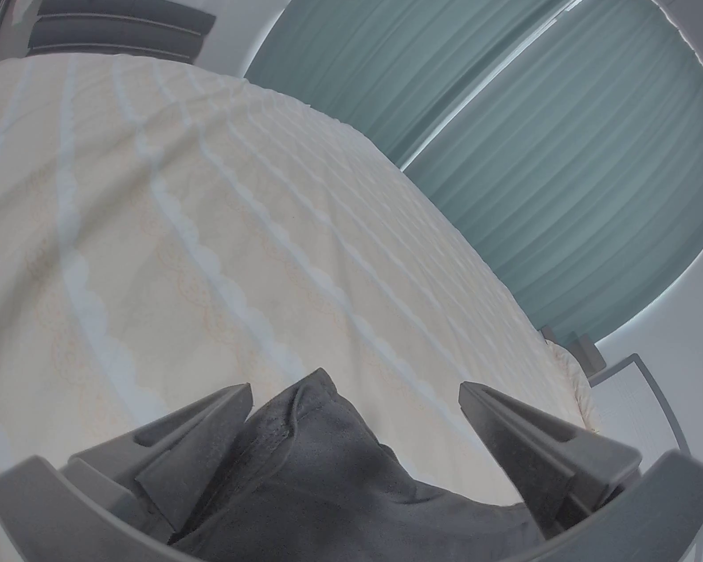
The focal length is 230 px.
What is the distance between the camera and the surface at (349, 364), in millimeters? Its depth is about 164 millimeters.
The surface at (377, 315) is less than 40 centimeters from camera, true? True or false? true
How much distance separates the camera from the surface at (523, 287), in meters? The camera is 1.24 meters from the surface at (523, 287).
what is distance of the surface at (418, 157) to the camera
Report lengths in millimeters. 1215 millimeters, roughly.
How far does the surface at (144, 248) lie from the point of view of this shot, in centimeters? Maybe 11 centimeters.
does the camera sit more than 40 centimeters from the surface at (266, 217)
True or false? false
